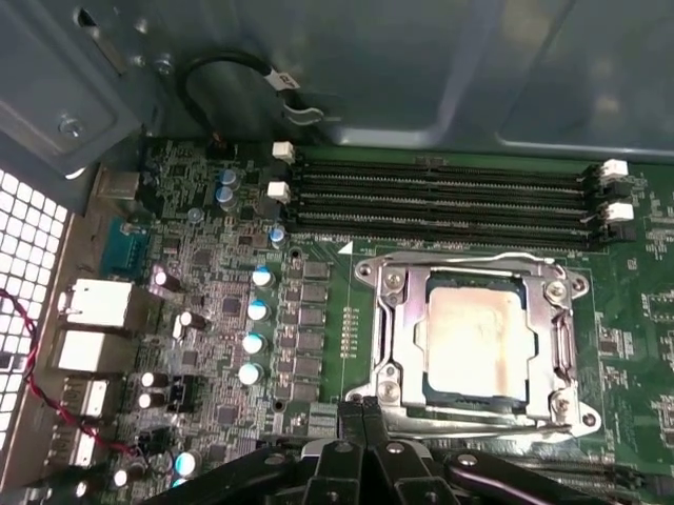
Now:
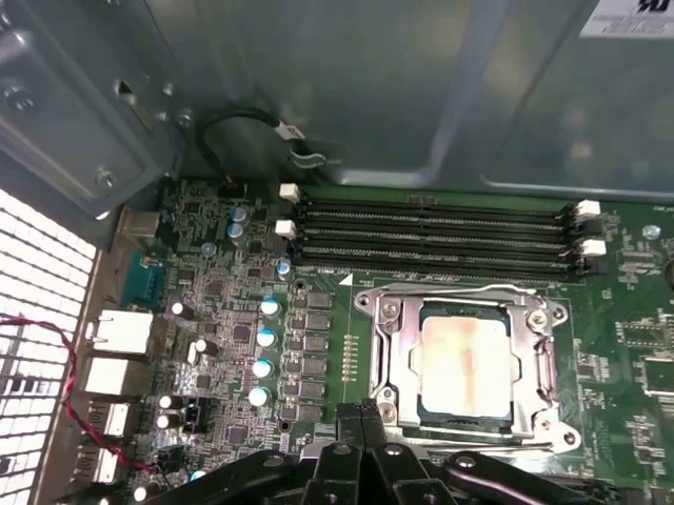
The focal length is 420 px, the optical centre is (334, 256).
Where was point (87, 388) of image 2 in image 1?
[60, 364]
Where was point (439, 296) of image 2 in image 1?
[448, 265]
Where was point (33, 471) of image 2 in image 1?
out of view
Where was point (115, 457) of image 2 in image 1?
[92, 438]
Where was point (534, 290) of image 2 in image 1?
[552, 260]
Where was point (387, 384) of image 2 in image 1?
[389, 361]
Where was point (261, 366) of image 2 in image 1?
[252, 341]
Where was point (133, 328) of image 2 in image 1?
[109, 299]
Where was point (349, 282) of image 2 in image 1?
[348, 250]
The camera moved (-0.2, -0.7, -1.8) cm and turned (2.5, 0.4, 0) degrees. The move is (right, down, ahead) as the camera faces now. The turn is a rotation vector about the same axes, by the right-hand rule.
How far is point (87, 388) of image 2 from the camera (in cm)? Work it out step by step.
In image 1: (60, 364)
Lens distortion: small
Corrected for the turn = (60, 364) rotated by (-2.5, -0.4, 0) degrees = (52, 384)
Parallax in x = 52 − 87 = -35 px
Pixels from centre = 52 − 334 = -282 px
Depth = (focal length × move right − pixels from centre × move ahead) / parallax = (420 × (-0.2) − (-282) × (-1.8)) / (-35) = (-84 − 507.6) / (-35) = -591.6 / (-35) = 16.9 cm
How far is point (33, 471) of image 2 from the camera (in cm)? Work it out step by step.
In image 1: out of view, so can't triangulate
Depth ≈ 14.9 cm
